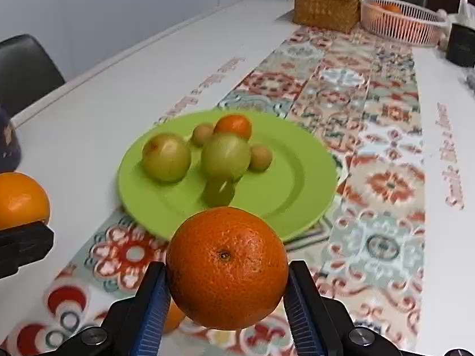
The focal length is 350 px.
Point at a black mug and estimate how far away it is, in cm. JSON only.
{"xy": [466, 42], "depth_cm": 64.9}
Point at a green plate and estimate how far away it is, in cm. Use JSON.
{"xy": [292, 193], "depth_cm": 33.8}
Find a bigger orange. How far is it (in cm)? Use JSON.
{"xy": [226, 260], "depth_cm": 10.2}
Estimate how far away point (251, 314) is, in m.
0.103
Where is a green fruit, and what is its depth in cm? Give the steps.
Location: (166, 153)
Opposite edges: (166, 133), (166, 183)
Span in the image = 183 - 133 = 50 px
Physical span ≈ 4.8 cm
Depth = focal length * physical span / span in the image = 350 * 4.8 / 50 = 33.6 cm
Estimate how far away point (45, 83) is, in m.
0.576
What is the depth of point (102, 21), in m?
1.206
